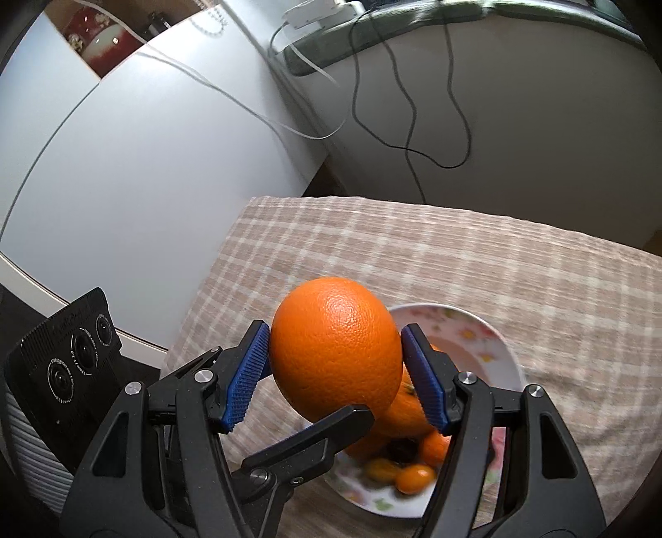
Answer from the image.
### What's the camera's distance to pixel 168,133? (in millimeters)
331 millimeters

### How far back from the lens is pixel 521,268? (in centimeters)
19.3 centimeters

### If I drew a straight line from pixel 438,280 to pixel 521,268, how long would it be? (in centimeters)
8.6 centimeters

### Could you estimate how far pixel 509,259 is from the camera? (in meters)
0.203 meters

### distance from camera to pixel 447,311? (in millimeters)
183 millimeters

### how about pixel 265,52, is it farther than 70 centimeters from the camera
no

